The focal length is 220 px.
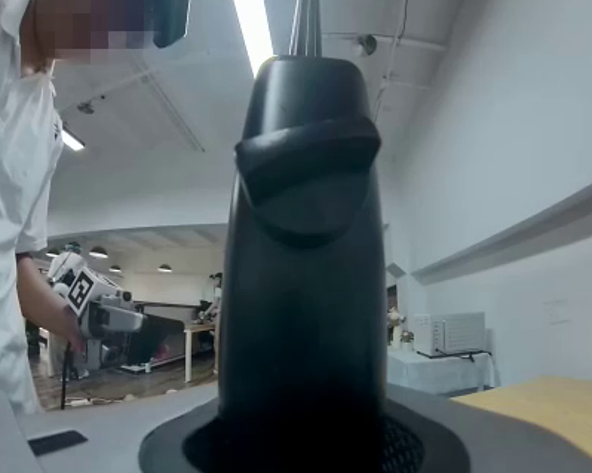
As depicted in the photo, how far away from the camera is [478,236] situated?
54.07 inches

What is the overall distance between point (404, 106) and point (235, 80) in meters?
1.979

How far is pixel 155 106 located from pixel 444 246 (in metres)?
3.978

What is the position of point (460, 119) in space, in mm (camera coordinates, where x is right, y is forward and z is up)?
(1337, 1512, 1014)

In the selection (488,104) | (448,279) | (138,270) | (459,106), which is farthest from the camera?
(138,270)

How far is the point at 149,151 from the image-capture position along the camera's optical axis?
12.032ft

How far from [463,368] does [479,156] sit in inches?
59.21

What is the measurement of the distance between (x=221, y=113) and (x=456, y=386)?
12.591ft

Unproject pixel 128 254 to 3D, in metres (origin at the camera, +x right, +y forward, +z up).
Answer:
(-4.901, 5.693, -0.398)

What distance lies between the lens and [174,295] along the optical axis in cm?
522.7

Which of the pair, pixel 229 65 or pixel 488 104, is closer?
pixel 488 104

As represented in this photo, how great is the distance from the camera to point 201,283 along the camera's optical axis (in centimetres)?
528.4

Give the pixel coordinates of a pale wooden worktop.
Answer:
(571,409)

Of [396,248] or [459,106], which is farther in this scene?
[396,248]

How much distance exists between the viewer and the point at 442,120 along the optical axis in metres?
1.794

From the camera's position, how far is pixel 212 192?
336.2 cm

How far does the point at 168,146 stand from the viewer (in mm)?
3539

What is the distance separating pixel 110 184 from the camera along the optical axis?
366.7cm
